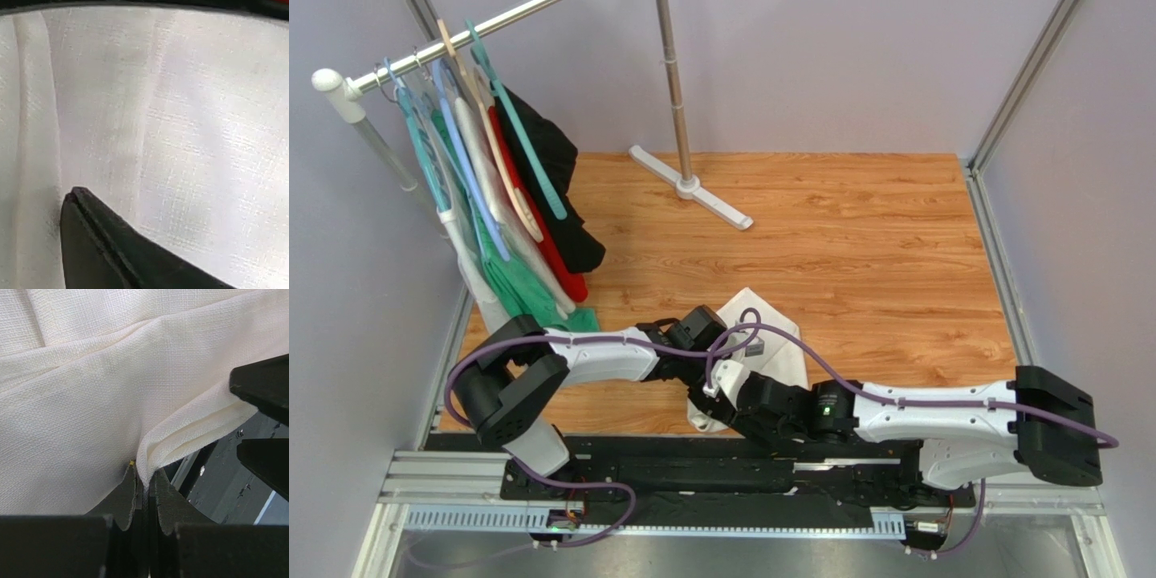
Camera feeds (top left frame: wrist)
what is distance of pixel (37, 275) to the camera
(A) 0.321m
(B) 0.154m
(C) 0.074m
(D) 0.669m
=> (B)
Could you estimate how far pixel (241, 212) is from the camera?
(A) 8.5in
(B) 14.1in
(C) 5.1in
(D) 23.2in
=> (A)
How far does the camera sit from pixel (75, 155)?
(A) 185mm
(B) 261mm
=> (A)
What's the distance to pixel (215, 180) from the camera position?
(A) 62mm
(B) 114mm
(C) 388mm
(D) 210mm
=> (D)
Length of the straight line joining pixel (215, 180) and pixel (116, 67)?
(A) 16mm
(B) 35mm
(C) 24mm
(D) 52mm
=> (D)
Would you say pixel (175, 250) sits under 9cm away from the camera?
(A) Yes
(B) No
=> (B)
